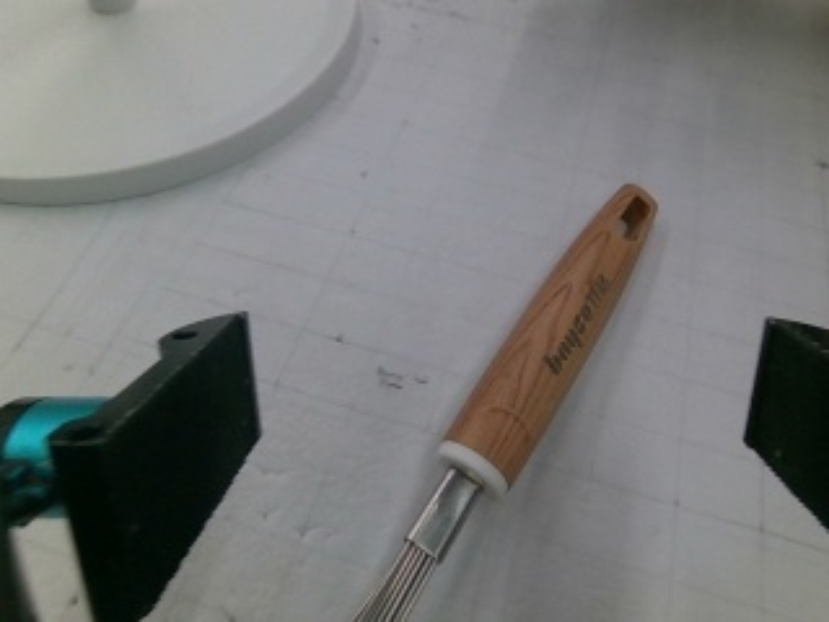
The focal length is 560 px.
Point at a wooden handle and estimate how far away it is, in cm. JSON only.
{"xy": [511, 405], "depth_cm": 14.4}
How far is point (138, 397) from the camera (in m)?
0.07
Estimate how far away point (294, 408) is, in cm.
16.4
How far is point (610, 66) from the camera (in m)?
0.25
